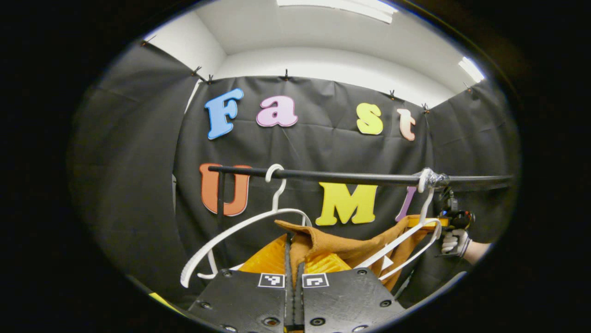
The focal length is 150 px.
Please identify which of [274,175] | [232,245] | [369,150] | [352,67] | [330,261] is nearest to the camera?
[330,261]

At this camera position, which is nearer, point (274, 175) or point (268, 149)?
point (274, 175)

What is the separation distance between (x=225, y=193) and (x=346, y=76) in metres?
1.407

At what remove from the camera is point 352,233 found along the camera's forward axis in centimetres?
65.3

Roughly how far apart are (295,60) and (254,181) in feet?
4.512

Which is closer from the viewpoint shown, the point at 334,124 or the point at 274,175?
the point at 274,175

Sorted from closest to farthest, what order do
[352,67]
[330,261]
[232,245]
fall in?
1. [330,261]
2. [232,245]
3. [352,67]

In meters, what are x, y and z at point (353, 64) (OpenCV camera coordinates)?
(0.557, -1.208, 1.075)

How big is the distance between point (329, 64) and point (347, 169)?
3.975 feet

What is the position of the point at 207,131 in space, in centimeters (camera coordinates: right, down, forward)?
(-47.3, -22.4, 64.7)

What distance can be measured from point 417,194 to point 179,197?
1.344m

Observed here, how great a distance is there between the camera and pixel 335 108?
72.0 cm

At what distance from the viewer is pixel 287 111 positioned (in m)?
0.694

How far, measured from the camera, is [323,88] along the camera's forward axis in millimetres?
737

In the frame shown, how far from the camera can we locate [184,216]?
583 mm

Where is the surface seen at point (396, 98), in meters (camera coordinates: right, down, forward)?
(0.665, -0.548, 0.740)

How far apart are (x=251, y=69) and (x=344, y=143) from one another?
1295mm

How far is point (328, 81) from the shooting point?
74.6 centimetres

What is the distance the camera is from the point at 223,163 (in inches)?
25.18

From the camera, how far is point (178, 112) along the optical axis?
1.825 ft

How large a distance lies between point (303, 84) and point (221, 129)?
0.536 meters

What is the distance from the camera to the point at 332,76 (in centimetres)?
106.3
